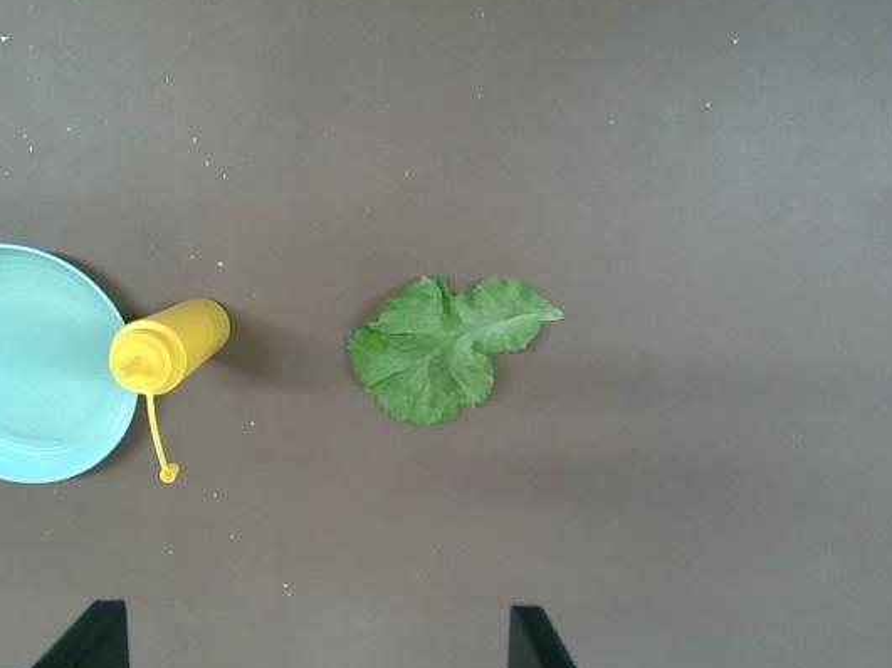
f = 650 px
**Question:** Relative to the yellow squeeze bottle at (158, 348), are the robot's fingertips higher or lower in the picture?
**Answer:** lower

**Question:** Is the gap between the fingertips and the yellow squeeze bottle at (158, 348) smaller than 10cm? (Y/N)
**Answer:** N

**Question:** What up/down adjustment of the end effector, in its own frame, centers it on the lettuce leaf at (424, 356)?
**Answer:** 39mm up

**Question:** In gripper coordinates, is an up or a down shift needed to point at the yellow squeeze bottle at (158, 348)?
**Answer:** up

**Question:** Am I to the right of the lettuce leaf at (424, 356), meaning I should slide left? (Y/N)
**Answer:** N

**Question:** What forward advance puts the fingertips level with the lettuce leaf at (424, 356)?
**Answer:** 375mm

